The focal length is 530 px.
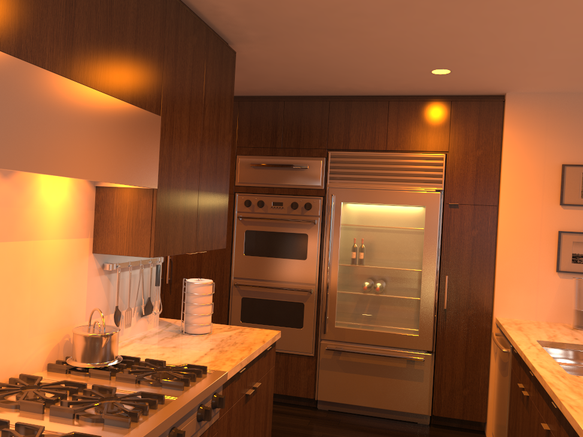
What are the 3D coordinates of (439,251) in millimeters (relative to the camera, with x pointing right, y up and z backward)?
(1141, -252, -4103)

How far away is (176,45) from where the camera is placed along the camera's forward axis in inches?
95.7

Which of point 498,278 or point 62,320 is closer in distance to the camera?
point 62,320

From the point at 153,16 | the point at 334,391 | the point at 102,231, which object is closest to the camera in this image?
the point at 153,16

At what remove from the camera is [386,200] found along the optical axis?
4190mm

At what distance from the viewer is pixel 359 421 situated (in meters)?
4.19

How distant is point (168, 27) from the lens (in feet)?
7.69

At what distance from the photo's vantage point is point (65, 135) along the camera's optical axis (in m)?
1.71

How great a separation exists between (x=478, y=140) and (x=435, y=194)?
512 mm

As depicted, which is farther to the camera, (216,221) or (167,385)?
(216,221)

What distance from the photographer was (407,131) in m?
4.18

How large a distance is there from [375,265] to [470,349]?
0.95 m

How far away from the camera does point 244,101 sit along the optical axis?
4503 mm

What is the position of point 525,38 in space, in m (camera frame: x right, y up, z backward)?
(1.23, 0.95, -2.80)

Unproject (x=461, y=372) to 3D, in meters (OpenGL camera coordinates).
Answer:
(1.30, -1.18, -4.07)

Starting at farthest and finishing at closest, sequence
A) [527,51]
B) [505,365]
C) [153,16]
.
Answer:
1. [505,365]
2. [527,51]
3. [153,16]

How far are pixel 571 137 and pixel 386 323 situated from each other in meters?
1.94

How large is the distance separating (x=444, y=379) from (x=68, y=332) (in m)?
2.91

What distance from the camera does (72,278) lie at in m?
2.27

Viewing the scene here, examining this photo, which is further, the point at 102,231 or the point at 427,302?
the point at 427,302

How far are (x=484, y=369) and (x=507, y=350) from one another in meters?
0.71

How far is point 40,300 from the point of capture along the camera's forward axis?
6.84ft

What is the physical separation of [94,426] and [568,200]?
3.51 metres
